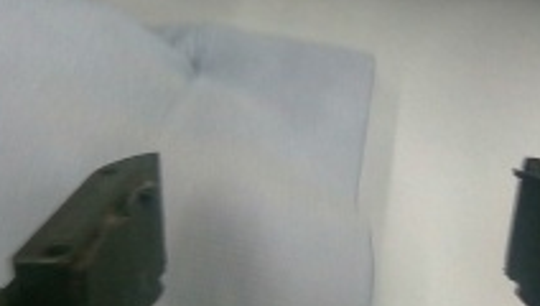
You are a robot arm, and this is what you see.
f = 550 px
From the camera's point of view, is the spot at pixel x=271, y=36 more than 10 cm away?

yes

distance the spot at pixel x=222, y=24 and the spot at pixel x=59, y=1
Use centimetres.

Approximately 5.9 cm.

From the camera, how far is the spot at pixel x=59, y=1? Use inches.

Its depth is about 8.0 in.

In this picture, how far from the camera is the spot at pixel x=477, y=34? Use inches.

8.8 in, roughly.

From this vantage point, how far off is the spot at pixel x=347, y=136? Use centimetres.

Looks like 19.6 cm.

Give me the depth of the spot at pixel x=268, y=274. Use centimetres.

Estimated at 16.8 cm.

